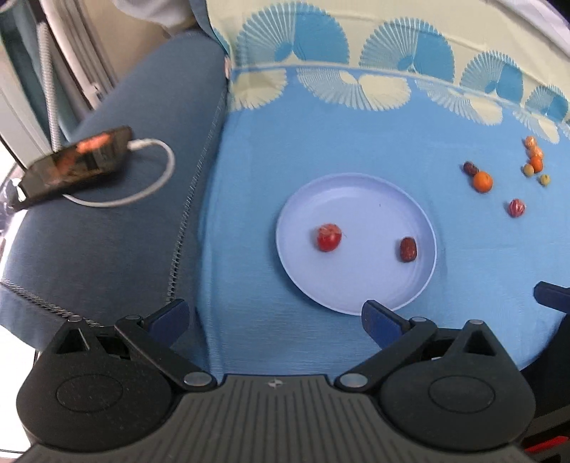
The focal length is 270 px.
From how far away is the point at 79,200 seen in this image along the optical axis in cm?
19.8

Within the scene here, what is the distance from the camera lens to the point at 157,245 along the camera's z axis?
254mm

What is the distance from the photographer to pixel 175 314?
11.7 cm

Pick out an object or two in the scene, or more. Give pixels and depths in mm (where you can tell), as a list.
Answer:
- dark date (470, 168): 368 mm
- phone (75, 164): 209 mm
- lilac plate (363, 210): 351 mm
- round red fruit (328, 237): 310 mm
- red-striped fruit (517, 207)
- brown date (408, 249): 299 mm

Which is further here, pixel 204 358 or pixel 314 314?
pixel 314 314

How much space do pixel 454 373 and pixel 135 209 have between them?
0.265 metres

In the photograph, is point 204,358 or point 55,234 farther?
point 204,358

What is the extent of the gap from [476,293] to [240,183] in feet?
1.235

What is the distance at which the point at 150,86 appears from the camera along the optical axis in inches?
12.93

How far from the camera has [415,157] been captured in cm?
40.8

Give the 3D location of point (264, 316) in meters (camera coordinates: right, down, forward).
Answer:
(-0.016, 0.089, 0.289)

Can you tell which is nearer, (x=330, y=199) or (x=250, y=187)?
(x=330, y=199)

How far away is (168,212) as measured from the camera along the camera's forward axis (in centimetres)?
28.3

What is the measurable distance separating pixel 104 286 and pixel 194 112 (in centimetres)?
29.6

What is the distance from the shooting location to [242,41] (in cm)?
48.3

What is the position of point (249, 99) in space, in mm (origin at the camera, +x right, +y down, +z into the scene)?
(-64, -312, 540)

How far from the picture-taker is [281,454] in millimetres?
37

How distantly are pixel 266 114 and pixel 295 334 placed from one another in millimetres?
426
